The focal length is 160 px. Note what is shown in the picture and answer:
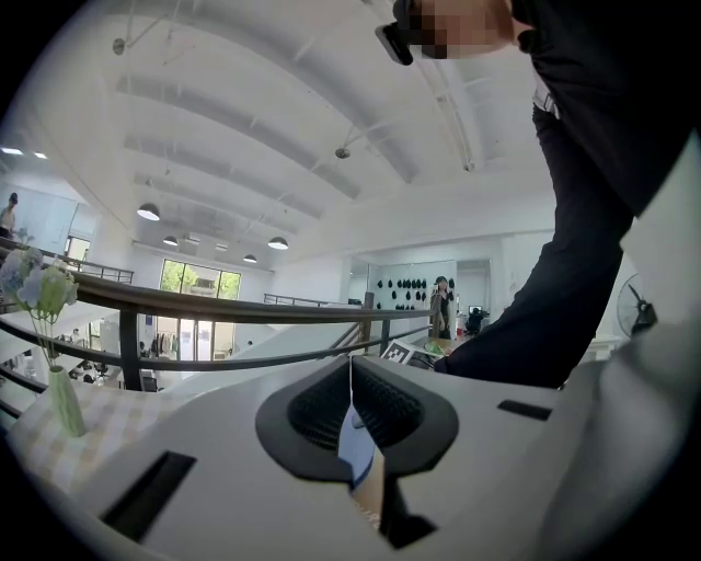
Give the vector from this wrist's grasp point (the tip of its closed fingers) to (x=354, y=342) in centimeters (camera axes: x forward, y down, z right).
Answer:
(305.4, 122.5, 7.6)

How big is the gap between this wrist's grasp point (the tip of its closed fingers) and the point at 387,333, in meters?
1.24

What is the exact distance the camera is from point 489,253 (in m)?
3.49

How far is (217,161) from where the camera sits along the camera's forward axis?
2.64 metres

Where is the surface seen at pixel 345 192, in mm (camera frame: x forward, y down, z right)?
(3704, -2048, -108)

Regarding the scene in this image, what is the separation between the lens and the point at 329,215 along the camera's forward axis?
4.78 meters

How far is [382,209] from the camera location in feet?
11.58

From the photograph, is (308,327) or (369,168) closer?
(308,327)

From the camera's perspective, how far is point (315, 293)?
5.00 metres

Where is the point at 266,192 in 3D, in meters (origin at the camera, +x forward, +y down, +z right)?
(3.711, -2.192, -2.127)

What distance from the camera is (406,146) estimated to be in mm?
2300

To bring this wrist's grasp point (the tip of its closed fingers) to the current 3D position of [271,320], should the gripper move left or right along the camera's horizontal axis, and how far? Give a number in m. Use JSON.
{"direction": "left", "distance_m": 0.321}

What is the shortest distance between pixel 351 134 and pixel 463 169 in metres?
1.99

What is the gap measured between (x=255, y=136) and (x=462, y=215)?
12.363 ft

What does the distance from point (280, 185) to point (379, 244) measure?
285.5 cm

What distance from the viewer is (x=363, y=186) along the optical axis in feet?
11.97

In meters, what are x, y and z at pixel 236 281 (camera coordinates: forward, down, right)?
(6.497, 0.134, -5.026)

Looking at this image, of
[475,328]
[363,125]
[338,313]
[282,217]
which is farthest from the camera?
[475,328]

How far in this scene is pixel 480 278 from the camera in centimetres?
595.5

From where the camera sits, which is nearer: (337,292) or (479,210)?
(479,210)

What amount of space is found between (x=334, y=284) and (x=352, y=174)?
108.25 inches

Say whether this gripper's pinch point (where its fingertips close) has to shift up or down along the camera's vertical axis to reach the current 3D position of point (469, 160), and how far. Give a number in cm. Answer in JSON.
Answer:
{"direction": "up", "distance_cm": 196.1}

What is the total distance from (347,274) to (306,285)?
1618 millimetres

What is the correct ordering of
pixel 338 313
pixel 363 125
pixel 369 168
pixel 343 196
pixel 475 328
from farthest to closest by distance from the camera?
pixel 475 328
pixel 343 196
pixel 369 168
pixel 363 125
pixel 338 313

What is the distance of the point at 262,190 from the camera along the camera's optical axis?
3.62 meters

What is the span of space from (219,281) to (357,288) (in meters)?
5.86

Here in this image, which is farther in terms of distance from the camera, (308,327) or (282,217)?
(282,217)
